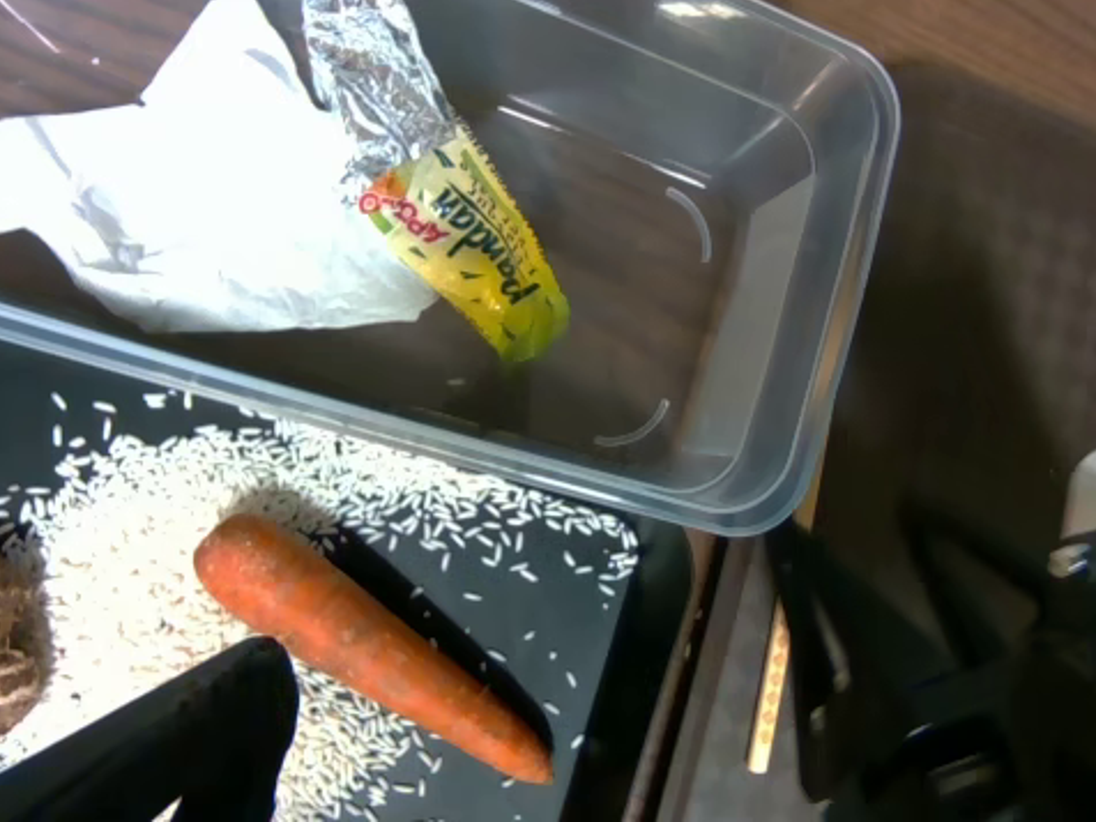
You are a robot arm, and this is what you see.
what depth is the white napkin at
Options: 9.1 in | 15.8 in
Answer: 9.1 in
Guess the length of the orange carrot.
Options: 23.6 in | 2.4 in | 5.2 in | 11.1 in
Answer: 5.2 in
